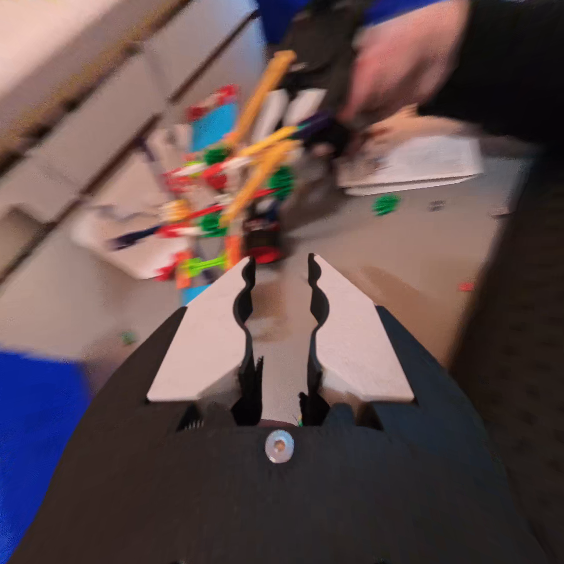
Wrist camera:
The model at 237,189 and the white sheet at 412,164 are 0.224 m apart.
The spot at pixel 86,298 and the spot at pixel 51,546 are 0.318 m apart.
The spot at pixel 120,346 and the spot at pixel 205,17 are 0.640 m apart.
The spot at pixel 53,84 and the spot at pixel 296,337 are 0.268 m apart.
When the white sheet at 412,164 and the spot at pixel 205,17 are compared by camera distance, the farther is the spot at pixel 205,17.
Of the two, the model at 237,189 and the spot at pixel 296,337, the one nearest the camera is the model at 237,189.
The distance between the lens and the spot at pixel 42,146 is 0.404 m.
